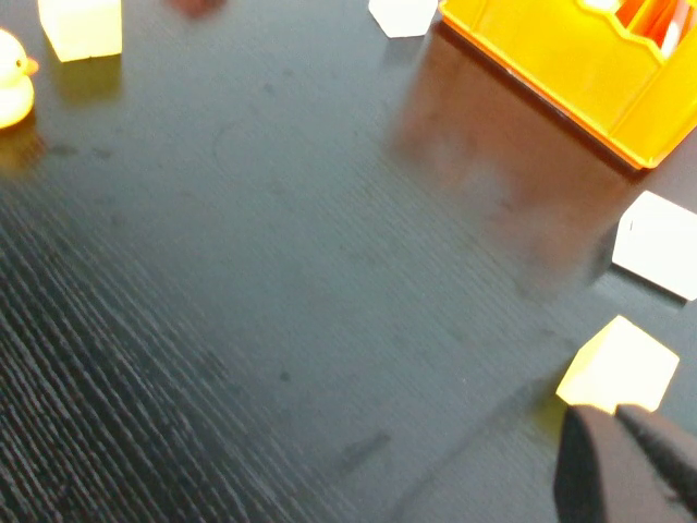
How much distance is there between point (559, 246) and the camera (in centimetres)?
40.0

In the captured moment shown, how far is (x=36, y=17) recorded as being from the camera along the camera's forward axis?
0.394 m

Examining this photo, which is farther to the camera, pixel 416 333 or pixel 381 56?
pixel 381 56

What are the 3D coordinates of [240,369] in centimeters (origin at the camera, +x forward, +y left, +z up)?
(30.1, 4.8, -4.3)

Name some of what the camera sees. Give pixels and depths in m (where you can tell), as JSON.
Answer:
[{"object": "yellow cube", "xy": [621, 366], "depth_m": 0.312}, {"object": "yellow duck", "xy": [12, 93]}]

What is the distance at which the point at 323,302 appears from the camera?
33.3cm

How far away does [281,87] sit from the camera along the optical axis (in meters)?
0.416

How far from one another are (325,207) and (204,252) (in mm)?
75

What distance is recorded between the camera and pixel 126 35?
407 mm

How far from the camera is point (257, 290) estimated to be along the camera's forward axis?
32.8 cm

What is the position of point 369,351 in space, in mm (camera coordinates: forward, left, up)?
(324, -11, -37)

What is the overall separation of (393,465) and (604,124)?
297mm

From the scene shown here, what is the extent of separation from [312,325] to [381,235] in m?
0.074

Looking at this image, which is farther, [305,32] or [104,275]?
[305,32]

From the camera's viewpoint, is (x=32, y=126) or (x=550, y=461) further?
(x=32, y=126)

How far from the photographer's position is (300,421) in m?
0.294

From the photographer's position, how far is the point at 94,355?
288mm

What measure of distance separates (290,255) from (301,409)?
85 mm
